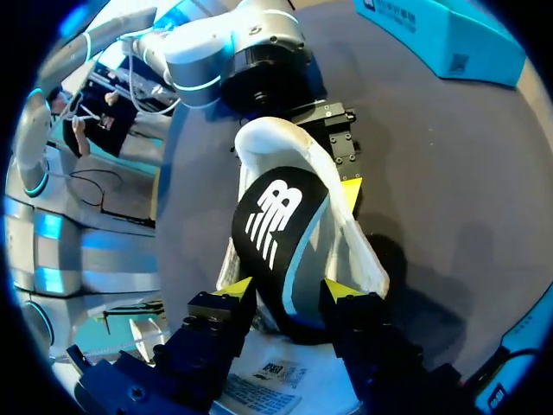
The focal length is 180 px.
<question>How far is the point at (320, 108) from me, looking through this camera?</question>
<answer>143 mm.</answer>
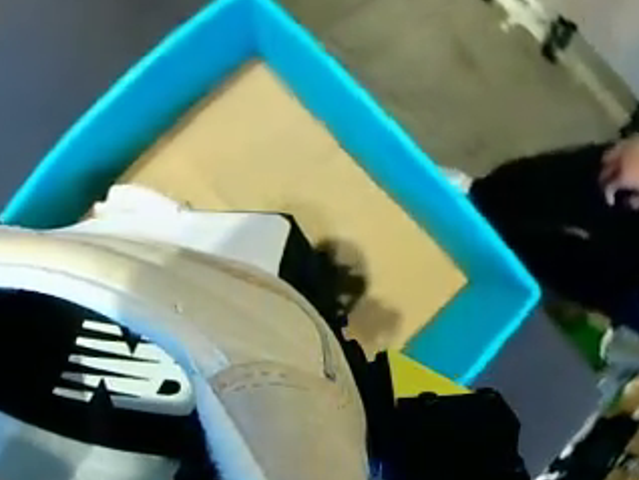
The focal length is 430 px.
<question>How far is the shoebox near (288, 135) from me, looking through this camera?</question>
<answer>442 mm.</answer>
